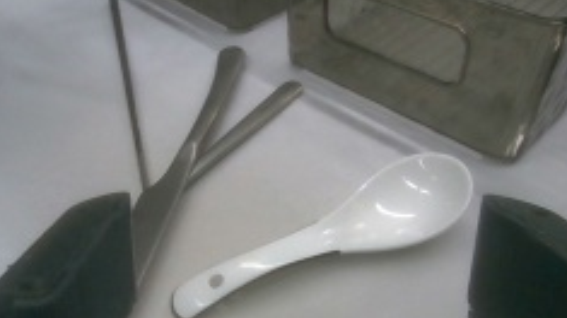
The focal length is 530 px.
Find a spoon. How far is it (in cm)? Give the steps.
Pixel: (411, 201)
Edges: (179, 316), (466, 172)
Span in pixels = sqrt((466 - 179)^2 + (316 - 172)^2) = 321 px
True span: about 13.5 cm
Distance = focal length * true span / span in pixels = 530 * 13.5 / 321 = 22.3 cm
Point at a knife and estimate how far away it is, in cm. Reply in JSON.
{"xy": [158, 198], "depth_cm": 24.4}
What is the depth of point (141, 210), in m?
0.240
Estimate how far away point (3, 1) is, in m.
0.425
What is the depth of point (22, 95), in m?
0.329
